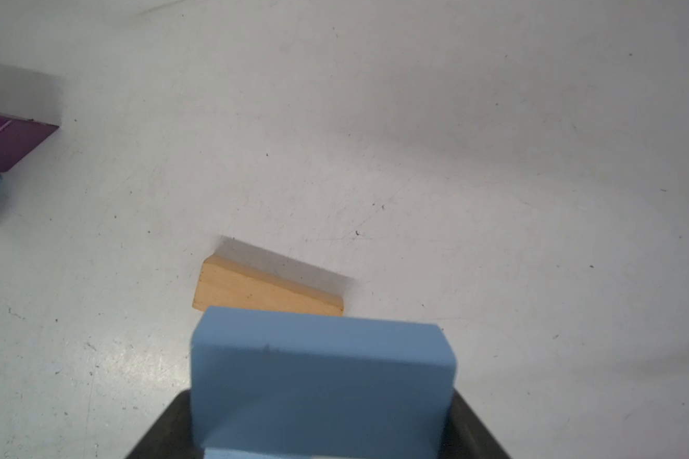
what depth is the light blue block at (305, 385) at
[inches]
3.2 in
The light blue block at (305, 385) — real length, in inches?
2.4 in
